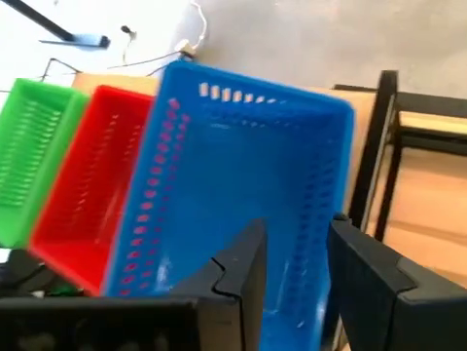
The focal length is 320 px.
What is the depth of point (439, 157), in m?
0.363
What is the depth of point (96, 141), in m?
0.295
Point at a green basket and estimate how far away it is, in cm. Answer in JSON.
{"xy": [15, 174], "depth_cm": 35.2}
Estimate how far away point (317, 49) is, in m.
1.440
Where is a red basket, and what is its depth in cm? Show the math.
Location: (82, 211)
Endpoints: (62, 275), (114, 88)
Span in the image = sqrt((114 - 62)^2 + (275 - 88)^2) = 194 px
True span: about 16.1 cm
Distance from the camera = focal length * true span / span in the image = 320 * 16.1 / 194 = 26.6 cm
